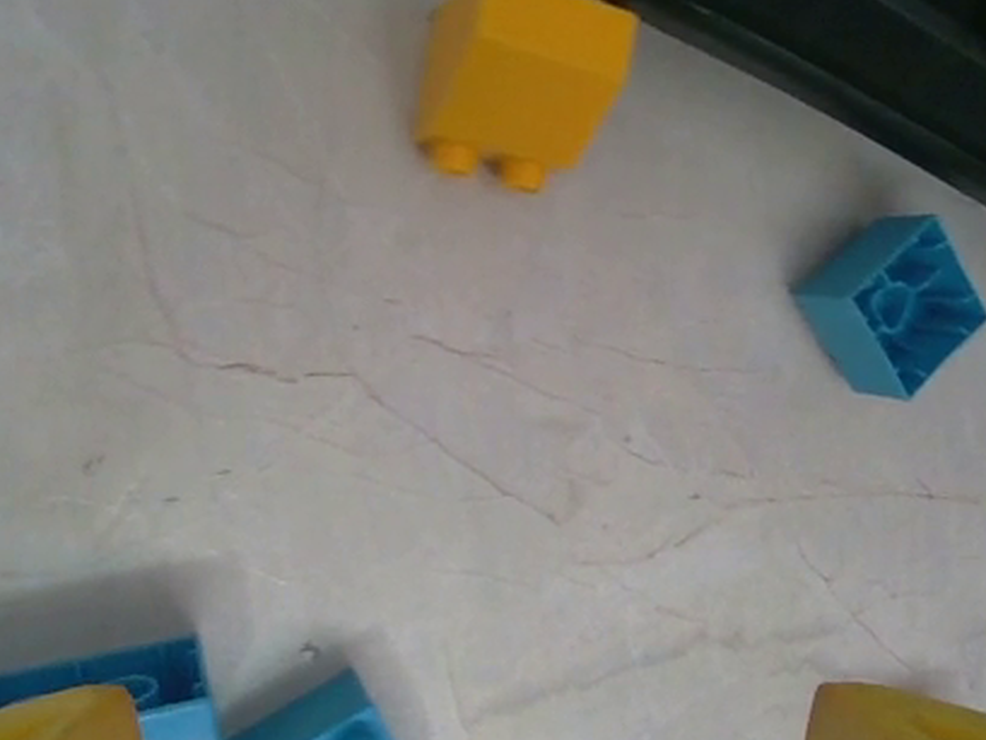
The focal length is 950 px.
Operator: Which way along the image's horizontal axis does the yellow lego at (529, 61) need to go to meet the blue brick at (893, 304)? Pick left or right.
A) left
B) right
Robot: B)
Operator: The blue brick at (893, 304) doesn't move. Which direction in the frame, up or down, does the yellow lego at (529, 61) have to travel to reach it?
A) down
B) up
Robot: A)
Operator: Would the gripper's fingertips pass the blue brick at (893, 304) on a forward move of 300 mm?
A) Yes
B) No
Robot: A)
